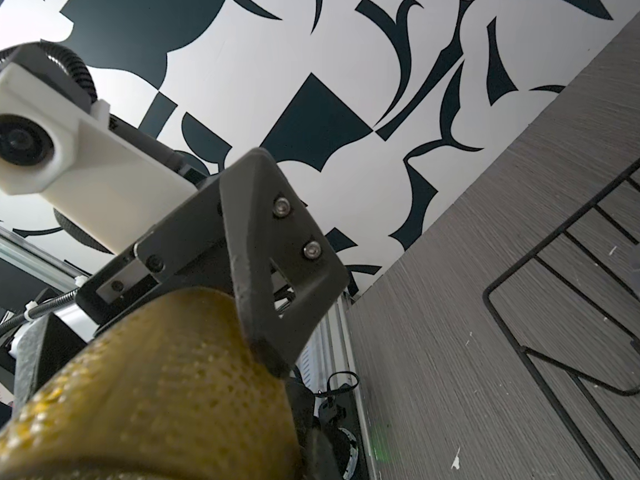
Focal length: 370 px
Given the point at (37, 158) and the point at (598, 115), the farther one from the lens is the point at (598, 115).
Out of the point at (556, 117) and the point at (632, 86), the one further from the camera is the point at (556, 117).
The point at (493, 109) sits 63 centimetres from the camera.
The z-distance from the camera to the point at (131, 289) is 16 centimetres.
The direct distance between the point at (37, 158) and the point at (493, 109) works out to 65 centimetres.
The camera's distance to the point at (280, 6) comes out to 53 centimetres.
